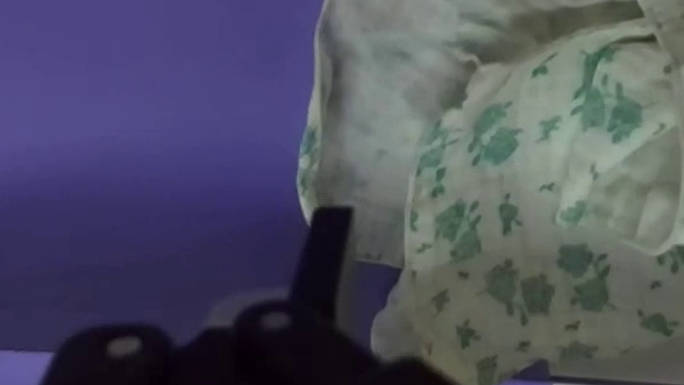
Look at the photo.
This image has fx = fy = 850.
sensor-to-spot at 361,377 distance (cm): 9.8
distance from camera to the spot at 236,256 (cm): 33.7
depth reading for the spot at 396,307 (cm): 31.6
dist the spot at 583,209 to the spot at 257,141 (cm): 11.8
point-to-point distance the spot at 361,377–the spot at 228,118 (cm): 22.0
